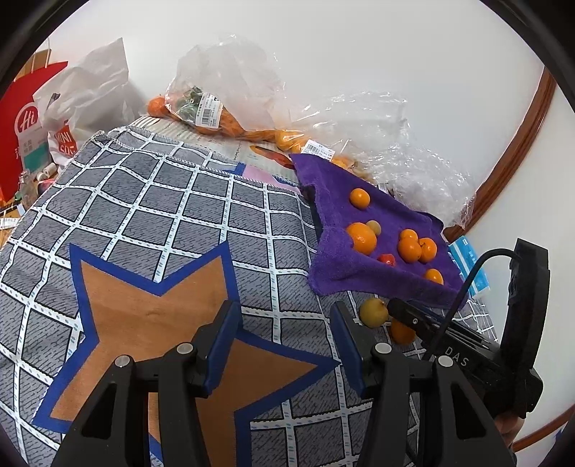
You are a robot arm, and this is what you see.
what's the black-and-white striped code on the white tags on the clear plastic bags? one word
Barcode
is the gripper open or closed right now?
The gripper is open.
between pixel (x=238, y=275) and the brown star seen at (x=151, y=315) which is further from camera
Pixel (x=238, y=275)
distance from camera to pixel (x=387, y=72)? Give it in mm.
324 mm
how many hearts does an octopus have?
An octopus has three hearts.
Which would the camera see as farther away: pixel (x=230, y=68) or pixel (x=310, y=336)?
Pixel (x=230, y=68)
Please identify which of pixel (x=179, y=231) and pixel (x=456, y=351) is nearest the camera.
Pixel (x=456, y=351)
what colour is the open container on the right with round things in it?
It's purple.
